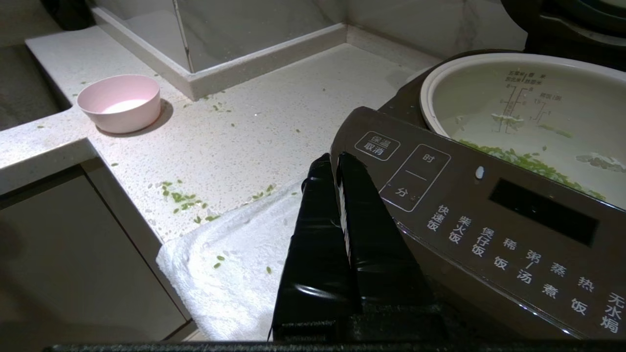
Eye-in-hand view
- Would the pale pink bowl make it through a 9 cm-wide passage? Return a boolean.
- False
